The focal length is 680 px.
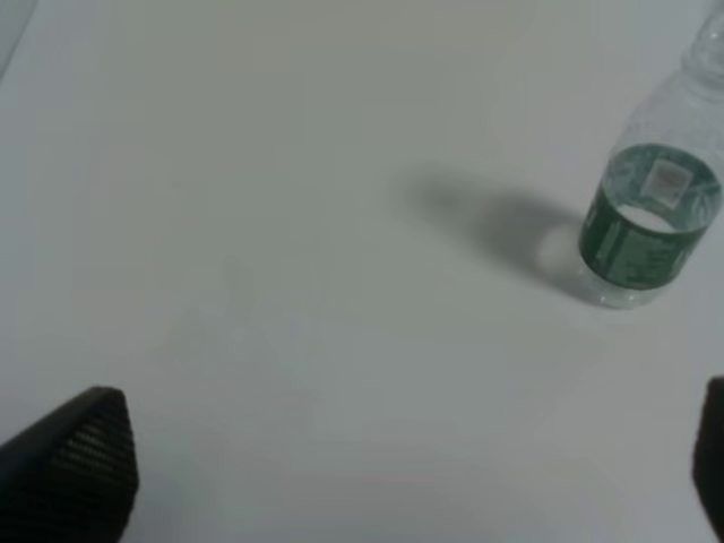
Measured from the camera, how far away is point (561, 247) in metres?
0.420

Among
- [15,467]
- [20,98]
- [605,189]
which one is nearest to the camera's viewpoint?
[15,467]

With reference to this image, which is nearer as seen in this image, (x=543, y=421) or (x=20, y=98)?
(x=543, y=421)

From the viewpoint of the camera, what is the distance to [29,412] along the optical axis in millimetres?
348

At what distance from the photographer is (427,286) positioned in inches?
15.80

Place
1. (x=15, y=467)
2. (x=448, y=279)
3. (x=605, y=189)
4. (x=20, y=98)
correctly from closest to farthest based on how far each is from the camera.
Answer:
(x=15, y=467)
(x=605, y=189)
(x=448, y=279)
(x=20, y=98)

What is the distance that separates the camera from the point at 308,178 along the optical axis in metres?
0.454

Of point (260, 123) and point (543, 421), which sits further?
point (260, 123)

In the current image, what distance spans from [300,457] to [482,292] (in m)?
0.142

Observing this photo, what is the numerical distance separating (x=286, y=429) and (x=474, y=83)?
0.301m

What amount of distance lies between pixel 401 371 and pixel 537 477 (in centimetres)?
8.6

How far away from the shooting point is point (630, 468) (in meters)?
0.336

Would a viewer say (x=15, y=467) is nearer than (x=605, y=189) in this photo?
Yes

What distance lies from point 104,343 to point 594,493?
0.263m

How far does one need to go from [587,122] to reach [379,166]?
0.153 meters

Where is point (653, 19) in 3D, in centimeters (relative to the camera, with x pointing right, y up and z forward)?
(23.2, 20.8, 56.3)

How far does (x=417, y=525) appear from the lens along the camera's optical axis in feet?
1.041

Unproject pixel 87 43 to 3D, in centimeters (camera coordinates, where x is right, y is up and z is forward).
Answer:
(-21.9, 18.1, 54.1)

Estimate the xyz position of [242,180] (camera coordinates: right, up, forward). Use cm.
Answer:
(-8.3, 6.3, 45.3)

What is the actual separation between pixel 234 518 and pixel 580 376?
19.1 centimetres

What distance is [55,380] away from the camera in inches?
14.16

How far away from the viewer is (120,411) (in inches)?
4.70

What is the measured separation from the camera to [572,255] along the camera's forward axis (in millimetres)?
416
